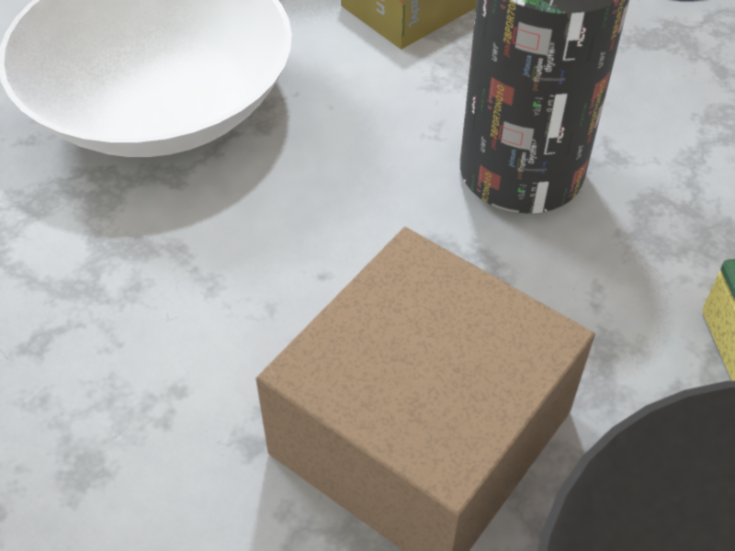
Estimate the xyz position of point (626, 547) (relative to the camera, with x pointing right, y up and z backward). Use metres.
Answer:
(0.096, -0.101, -0.363)

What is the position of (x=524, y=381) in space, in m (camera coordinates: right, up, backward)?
(0.058, -0.039, -0.359)

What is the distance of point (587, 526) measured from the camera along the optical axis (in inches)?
13.80

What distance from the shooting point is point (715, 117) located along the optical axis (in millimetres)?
536

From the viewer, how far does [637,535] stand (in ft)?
1.20

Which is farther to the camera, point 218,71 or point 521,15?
point 218,71

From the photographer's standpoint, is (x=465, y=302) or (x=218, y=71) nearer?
(x=465, y=302)

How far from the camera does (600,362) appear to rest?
43.6cm

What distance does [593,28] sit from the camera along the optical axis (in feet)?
1.31

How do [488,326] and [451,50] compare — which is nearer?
[488,326]

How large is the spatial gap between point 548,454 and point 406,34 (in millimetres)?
271

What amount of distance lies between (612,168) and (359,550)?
0.25 metres

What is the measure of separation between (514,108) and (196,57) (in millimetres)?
212

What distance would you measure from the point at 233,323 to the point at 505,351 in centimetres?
14.0

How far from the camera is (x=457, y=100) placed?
0.54 metres

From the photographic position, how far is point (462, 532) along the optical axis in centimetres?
34.8

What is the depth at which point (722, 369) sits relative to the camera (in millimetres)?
434

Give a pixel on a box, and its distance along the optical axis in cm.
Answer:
[423,394], 35.6 cm
